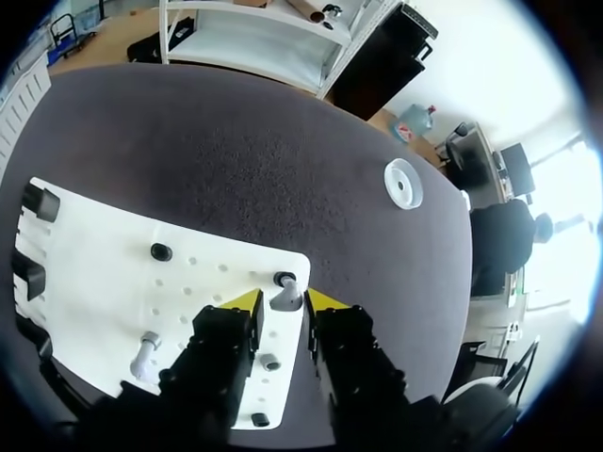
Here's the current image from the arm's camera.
When the spot at (257, 109) and the spot at (219, 328) are compared by distance to the camera, the closer is the spot at (219, 328).
Seen from the camera, the spot at (404, 371) lies at a depth of 15.4 centimeters.
Measured from the camera, the spot at (173, 150) is 13.0 centimeters away.
Seen from the camera, the spot at (246, 253) lies at a depth of 12.7 centimeters.
Along the camera's viewing axis, the spot at (138, 189) is 11.4 centimeters out.
distance from the spot at (404, 371) to the spot at (246, 253) is roughly 23.0 centimeters
Along the camera's viewing axis, the spot at (419, 151) is 161.0 centimeters out.
